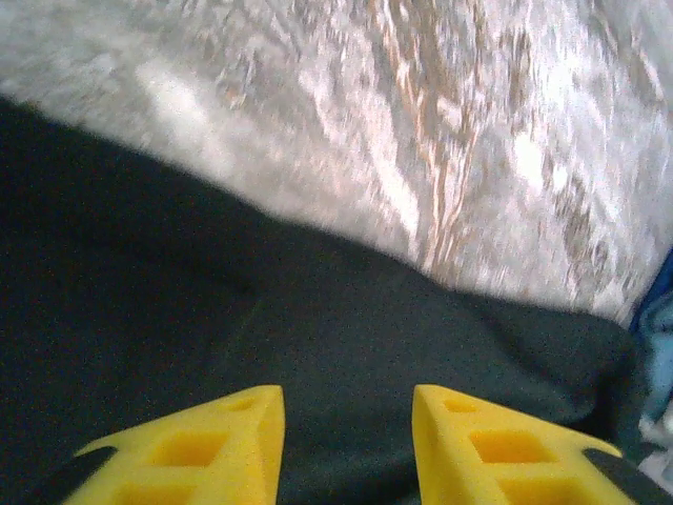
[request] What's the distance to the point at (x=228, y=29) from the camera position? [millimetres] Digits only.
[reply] 105
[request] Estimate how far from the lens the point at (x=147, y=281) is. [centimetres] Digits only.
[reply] 10.8
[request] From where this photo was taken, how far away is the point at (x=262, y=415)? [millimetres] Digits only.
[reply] 76
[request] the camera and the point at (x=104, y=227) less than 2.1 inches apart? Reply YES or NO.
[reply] NO
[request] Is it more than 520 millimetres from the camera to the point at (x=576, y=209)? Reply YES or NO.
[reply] NO
